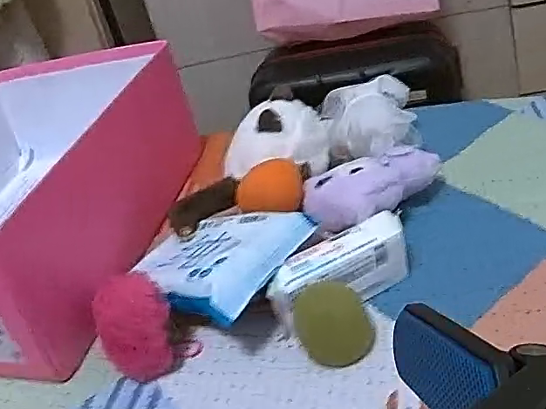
**Question:** In top-left-origin pixel coordinates, would checking whether the y of the purple plush exceeds the y of the green ball return true? Return JSON.
**Answer:** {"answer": "no"}

**Question:** Would the purple plush survive a crop that discards the left half of the image? Return JSON.
**Answer:** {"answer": "yes"}

